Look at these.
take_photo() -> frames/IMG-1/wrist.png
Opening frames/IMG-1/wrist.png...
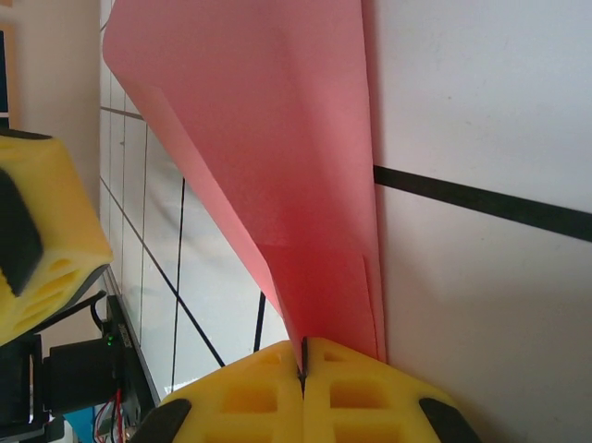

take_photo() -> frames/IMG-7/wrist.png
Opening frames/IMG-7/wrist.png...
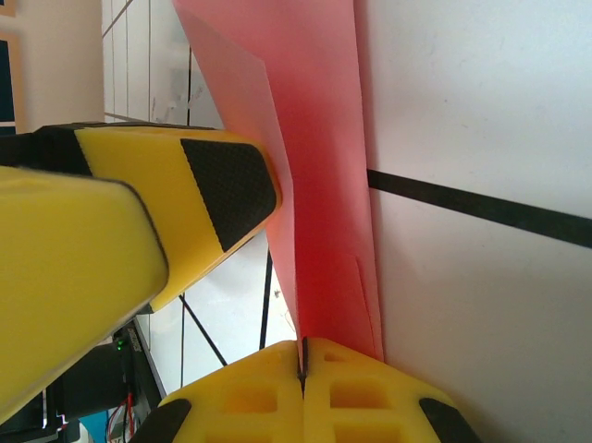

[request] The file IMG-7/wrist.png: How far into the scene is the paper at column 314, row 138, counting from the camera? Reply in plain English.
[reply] From the lens, the paper at column 314, row 138 is about 0.092 metres away.
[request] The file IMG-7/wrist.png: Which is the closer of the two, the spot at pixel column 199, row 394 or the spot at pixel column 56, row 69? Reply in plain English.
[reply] Between the spot at pixel column 199, row 394 and the spot at pixel column 56, row 69, the one more in the foreground is the spot at pixel column 199, row 394.
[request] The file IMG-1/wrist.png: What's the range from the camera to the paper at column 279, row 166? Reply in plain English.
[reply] As far as I can tell, the paper at column 279, row 166 is 0.096 metres from the camera.
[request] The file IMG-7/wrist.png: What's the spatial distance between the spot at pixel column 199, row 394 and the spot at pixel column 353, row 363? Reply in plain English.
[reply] The distance from the spot at pixel column 199, row 394 to the spot at pixel column 353, row 363 is 0.031 metres.
